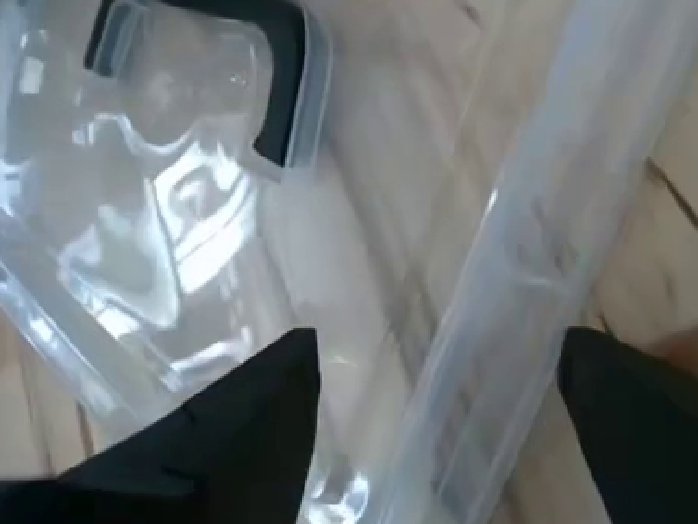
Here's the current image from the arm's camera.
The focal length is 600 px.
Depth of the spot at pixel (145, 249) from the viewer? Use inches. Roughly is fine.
7
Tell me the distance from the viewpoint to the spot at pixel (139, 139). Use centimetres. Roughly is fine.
18
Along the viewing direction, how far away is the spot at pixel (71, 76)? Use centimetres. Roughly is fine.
21
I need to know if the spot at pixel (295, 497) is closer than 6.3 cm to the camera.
No
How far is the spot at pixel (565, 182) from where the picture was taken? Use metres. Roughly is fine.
0.10
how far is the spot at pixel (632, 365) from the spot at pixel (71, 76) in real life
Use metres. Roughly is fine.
0.20
